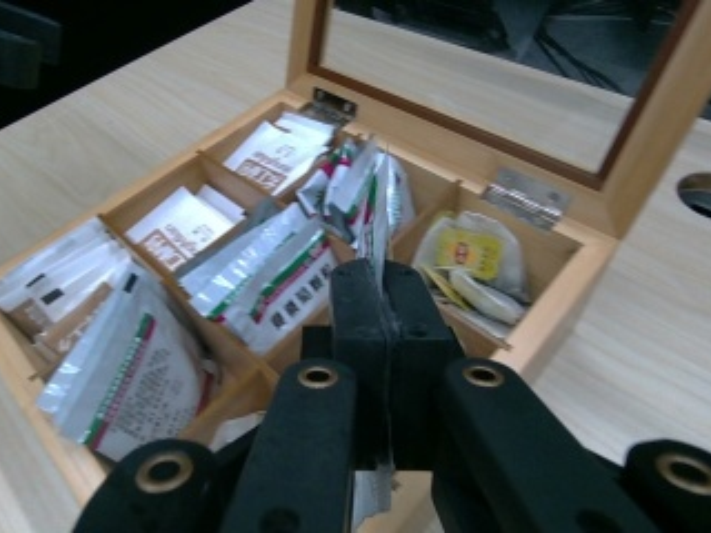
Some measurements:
Point (616,214) is how far from the camera (millimeters)? No need to be exact.

Its depth is about 224 mm.

Depth reading at point (3,243) (millimeters)? No need to be exact.

About 358 mm from the camera.

Tell me the distance from the camera to point (252,356). Measure in millimeters. No need to be exact.

196 mm from the camera.

is the camera less than 100 mm away from point (145,249)

Nope.

How far are point (616,214) and point (212,394) from each other (millimeters)? No need to be exact.

Approximately 209 mm.

Of point (685,116) and point (212,394), which has the smaller depth?

It looks like point (685,116) is nearer.

Let me know the depth of point (214,118). Measure in millimeters. No need to be exact.

Around 444 mm.

